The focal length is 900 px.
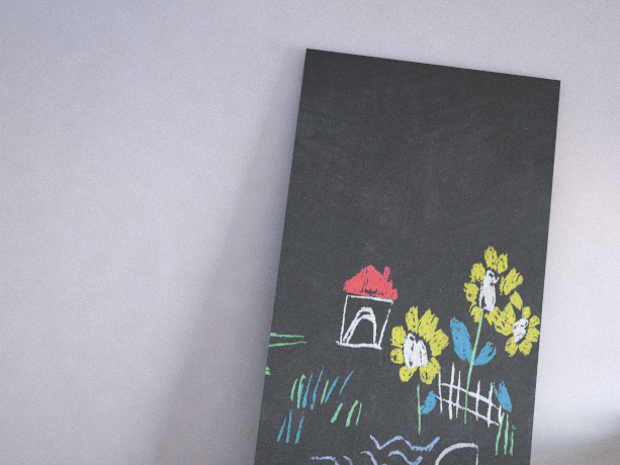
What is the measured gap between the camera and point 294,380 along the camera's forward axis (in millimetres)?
3153

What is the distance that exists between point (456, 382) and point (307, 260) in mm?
681

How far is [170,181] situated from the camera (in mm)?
3347

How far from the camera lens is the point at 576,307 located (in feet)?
11.2

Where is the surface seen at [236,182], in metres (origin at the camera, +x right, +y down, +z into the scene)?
(-0.28, -0.19, 3.36)

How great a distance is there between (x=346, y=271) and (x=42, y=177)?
119 centimetres

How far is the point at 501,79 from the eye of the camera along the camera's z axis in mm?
3428

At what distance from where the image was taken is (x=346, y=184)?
3.30m

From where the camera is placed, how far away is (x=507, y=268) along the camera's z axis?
130 inches

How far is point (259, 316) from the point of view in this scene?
332cm

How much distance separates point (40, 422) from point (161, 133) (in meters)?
1.16

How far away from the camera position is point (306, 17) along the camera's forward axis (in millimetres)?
3440

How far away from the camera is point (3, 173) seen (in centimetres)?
331

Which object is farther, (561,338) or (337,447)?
(561,338)

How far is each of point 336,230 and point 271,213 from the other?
26 centimetres

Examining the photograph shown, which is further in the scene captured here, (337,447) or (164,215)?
(164,215)

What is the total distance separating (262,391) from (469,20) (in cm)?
160

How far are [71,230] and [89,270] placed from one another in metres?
0.16

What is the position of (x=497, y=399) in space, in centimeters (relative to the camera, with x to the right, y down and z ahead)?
(66, 59, 320)

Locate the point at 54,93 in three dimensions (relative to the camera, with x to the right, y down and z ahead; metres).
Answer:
(-0.97, -0.53, 3.35)
